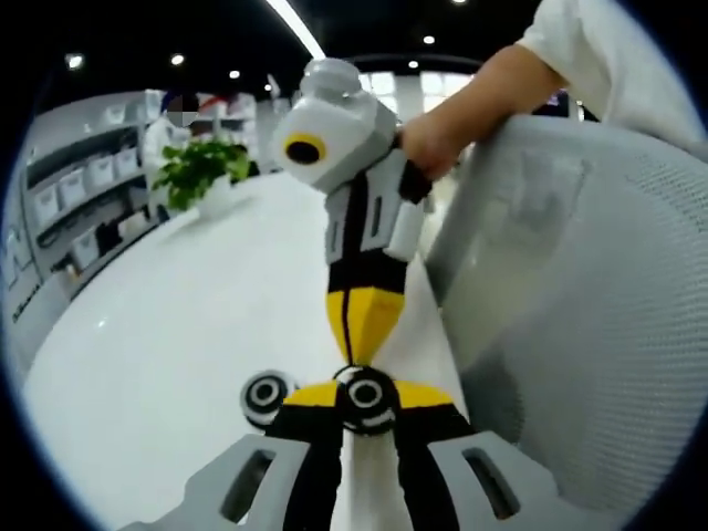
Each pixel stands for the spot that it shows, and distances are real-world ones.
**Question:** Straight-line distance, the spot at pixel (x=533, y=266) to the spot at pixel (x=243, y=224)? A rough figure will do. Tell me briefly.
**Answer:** Around 583 mm, point to point.

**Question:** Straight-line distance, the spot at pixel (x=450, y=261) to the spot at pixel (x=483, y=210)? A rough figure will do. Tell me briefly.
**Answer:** Around 70 mm, point to point.

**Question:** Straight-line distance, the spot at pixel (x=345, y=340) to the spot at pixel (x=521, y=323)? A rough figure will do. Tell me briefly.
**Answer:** Around 138 mm, point to point.

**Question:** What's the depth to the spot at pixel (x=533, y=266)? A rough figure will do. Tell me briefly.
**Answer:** It's roughly 150 mm from the lens.

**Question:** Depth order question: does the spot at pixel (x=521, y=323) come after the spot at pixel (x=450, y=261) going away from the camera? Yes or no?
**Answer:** No.

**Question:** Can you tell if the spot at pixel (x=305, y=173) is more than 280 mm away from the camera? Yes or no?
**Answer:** No.

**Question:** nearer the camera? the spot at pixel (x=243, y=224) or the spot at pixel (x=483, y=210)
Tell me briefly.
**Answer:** Pretty sure it's the spot at pixel (x=483, y=210).

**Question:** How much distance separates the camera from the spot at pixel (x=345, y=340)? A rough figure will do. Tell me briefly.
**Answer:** 138 mm.

